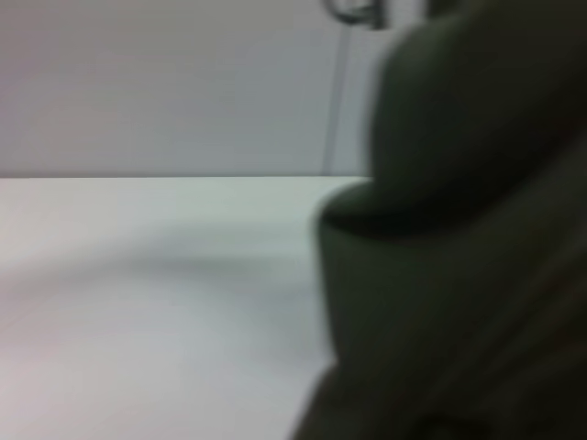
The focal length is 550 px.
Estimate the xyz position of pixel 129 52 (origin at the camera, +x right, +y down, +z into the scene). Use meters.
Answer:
(-0.174, -0.175, 0.578)

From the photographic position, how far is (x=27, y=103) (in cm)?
57.4

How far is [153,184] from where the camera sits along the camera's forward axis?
61.5 centimetres

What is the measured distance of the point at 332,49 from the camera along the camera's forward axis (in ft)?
2.069

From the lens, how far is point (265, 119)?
645 millimetres

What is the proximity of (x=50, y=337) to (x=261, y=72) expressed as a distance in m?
0.375

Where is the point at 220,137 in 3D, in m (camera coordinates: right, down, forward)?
(-0.090, -0.098, 0.640)

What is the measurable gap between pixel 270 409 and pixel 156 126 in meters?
0.393

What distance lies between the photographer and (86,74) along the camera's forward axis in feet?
1.893

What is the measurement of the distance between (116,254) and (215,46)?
0.260m

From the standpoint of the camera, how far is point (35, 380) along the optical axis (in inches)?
12.69

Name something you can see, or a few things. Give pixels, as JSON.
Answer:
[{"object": "shirt", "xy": [459, 276]}]

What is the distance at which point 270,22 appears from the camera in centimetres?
60.2

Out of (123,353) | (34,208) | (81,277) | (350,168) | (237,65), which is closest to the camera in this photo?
(123,353)

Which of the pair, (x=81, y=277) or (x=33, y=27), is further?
(x=33, y=27)

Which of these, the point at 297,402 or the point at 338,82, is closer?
the point at 297,402

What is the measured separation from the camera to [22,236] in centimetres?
47.7

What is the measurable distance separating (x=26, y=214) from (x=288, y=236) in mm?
242
